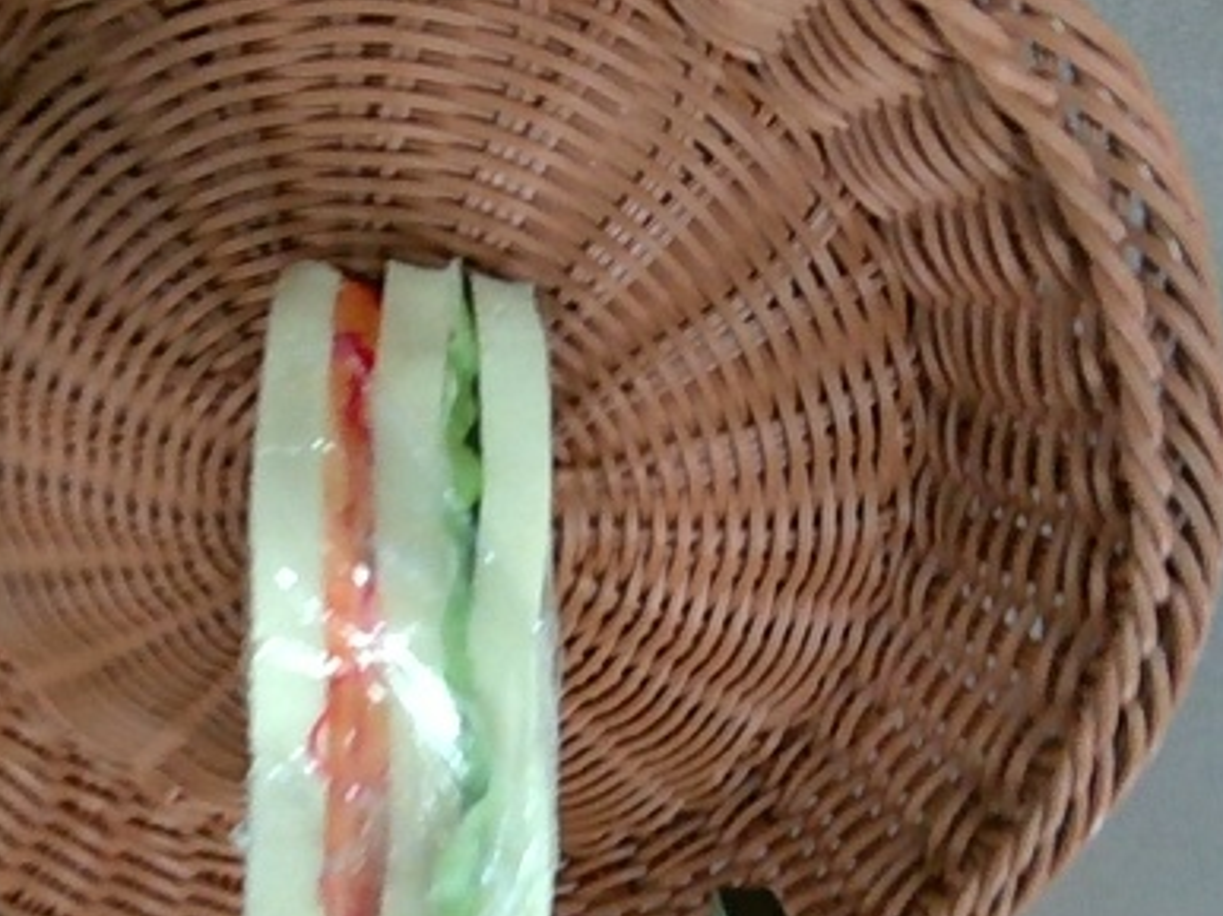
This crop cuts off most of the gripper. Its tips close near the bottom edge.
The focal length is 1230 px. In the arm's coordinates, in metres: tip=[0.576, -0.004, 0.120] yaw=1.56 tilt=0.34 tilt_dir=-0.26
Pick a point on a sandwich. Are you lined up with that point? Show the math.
Sandwich: at (388, 749)
Spot straight below the gripper: (391, 740)
Error right in the picture ≈ 0.000 m
Error up in the picture ≈ -0.002 m
Picture right, in the arm's axes = (cos(yaw), sin(yaw)) = (cos(1.56), sin(1.56)) = (0.011, 1.000)
Picture up, in the arm's axes = (-sin(yaw), cos(yaw)) = (-1.000, 0.011)
Move = error right · picture right + error up · picture up = 0.000 · (0.011, 1.000) + (-0.002) · (-1.000, 0.011) = (0.002, 0.000) m
New position = tip + move = (0.576, -0.004) + (0.002, 0.000) = (0.578, -0.004) m
Distance to move = √(0.002² + 0.000²) = 0.002 m
Lined up (within 0.02 m)? 0.002 < 0.02, so yes
